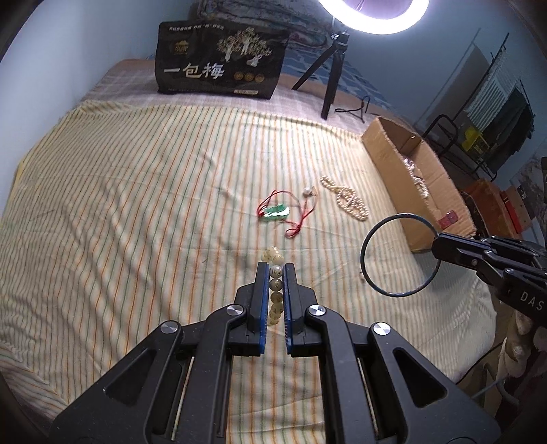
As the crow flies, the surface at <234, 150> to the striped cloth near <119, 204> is 16.0 centimetres.
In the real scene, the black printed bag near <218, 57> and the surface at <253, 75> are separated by 7.4 centimetres, point to point.
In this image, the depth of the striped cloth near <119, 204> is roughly 18.0 centimetres.
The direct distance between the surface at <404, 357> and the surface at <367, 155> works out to 37.3 centimetres.
